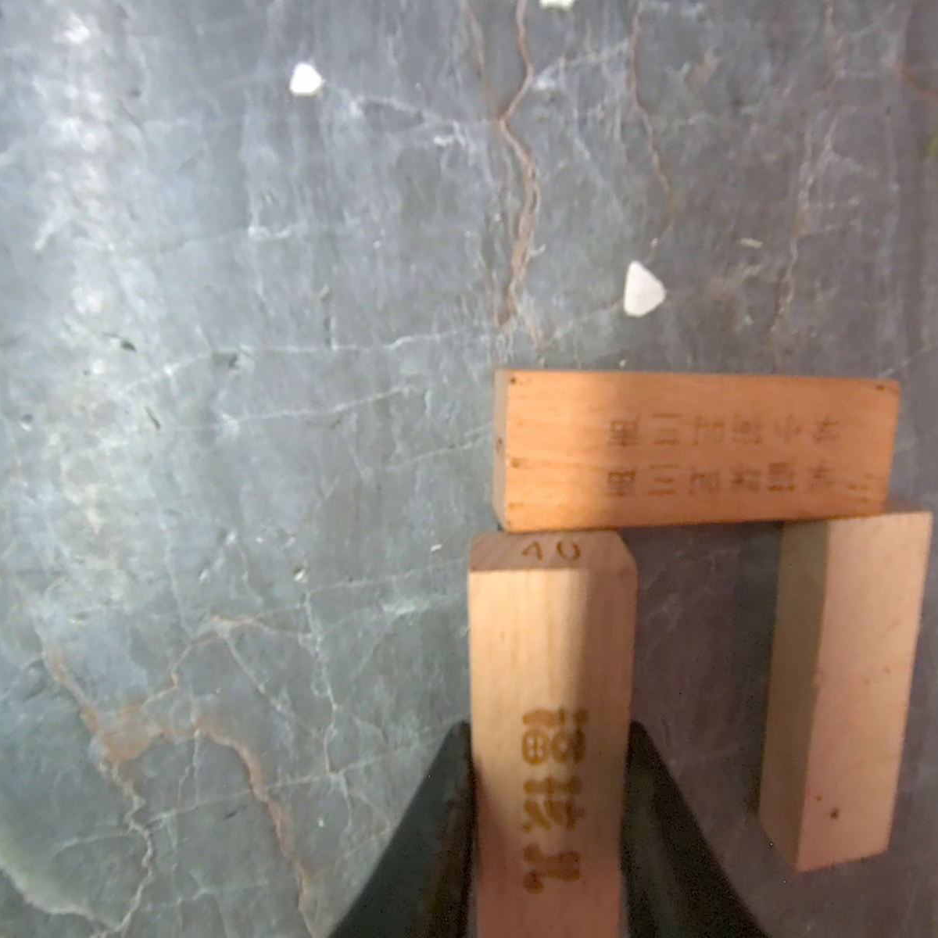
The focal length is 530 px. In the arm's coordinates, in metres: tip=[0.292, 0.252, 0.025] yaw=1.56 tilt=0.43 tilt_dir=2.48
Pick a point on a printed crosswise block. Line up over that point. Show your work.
Printed crosswise block: pixel (692, 447)
Spot straight below the gripper: (543, 760)
Offset right in the picture: about 0.026 m
Offset up in the picture: about 0.053 m
Picture right, in the arm's axes = (cos(yaw), sin(yaw)) = (cos(1.56), sin(1.56)) = (0.011, 1.000)
Picture up, in the arm's axes = (-sin(yaw), cos(yaw)) = (-1.000, 0.011)
Move = offset right * picture right + offset up * picture up = 0.026 * (0.011, 1.000) + 0.053 * (-1.000, 0.011) = (-0.053, 0.027) m
New position = tip + move = (0.292, 0.252) + (-0.053, 0.027) = (0.239, 0.279) m
Distance to move = sqrt((-0.053)^2 + 0.027^2) = 0.059 m
Lined up before moving (within 0.02 m)? 0.059 >= 0.02, so no
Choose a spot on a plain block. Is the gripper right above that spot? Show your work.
Plain block: pixel (839, 690)
Spot straight below the gripper: (543, 760)
Offset right in the picture: about 0.064 m
Offset up in the picture: about 0.005 m
Picture right, in the arm's axes = (cos(yaw), sin(yaw)) = (cos(1.56), sin(1.56)) = (0.011, 1.000)
Picture up, in the arm's axes = (-sin(yaw), cos(yaw)) = (-1.000, 0.011)
Move = offset right * picture right + offset up * picture up = 0.064 * (0.011, 1.000) + 0.005 * (-1.000, 0.011) = (-0.004, 0.064) m
New position = tip + move = (0.292, 0.252) + (-0.004, 0.064) = (0.288, 0.316) m
Distance to move = sqrt((-0.004)^2 + 0.064^2) = 0.064 m
Lined up (within 0.02 m)? 0.064 >= 0.02, so no
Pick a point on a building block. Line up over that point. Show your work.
Building block: pixel (548, 641)
Spot straight below the gripper: (543, 760)
Offset right in the picture: about -0.003 m
Offset up in the picture: about 0.028 m
Picture right, in the arm's axes = (cos(yaw), sin(yaw)) = (cos(1.56), sin(1.56)) = (0.011, 1.000)
Picture up, in the arm's axes = (-sin(yaw), cos(yaw)) = (-1.000, 0.011)
Move = offset right * picture right + offset up * picture up = -0.003 * (0.011, 1.000) + 0.028 * (-1.000, 0.011) = (-0.028, -0.003) m
New position = tip + move = (0.292, 0.252) + (-0.028, -0.003) = (0.264, 0.249) m
Distance to move = sqrt((-0.028)^2 + (-0.003)^2) = 0.028 m
Lined up before moving (within 0.02 m)? 0.028 >= 0.02, so no
